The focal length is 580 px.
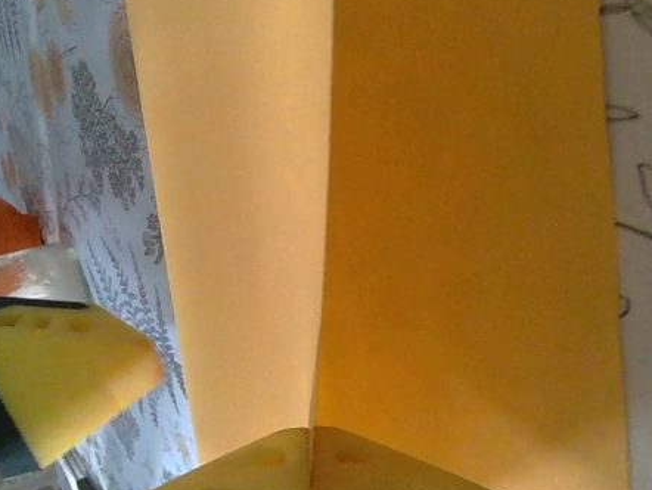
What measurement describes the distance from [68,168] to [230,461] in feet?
0.89

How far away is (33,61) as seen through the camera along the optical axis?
31.2cm

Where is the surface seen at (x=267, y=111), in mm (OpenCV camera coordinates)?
(-14, -31, 134)

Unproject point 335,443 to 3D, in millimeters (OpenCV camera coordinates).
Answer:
(1, 29, 84)

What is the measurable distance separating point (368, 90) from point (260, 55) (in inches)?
1.42

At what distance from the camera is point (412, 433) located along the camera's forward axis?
121 mm

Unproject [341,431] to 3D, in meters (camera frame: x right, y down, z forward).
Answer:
(0.002, 0.028, 0.087)

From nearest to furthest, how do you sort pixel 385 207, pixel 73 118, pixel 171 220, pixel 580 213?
pixel 580 213, pixel 385 207, pixel 171 220, pixel 73 118

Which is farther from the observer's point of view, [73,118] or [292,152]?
[73,118]

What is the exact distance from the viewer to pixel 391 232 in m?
0.11

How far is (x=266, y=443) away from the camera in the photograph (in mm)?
83

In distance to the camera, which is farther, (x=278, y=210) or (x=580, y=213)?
(x=278, y=210)

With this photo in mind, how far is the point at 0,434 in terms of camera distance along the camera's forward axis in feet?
0.62

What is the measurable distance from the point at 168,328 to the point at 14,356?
0.215ft

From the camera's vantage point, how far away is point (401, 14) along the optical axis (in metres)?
0.10

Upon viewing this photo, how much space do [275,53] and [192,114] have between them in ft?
0.15

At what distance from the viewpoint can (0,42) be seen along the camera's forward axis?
37.0 centimetres

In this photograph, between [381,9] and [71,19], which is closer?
[381,9]

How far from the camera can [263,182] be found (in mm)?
143

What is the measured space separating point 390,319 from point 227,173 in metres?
0.07

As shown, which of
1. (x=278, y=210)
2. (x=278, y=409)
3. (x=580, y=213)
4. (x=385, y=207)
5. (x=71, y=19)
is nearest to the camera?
(x=580, y=213)

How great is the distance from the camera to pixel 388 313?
0.386 ft

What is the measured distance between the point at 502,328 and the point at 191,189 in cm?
10.9
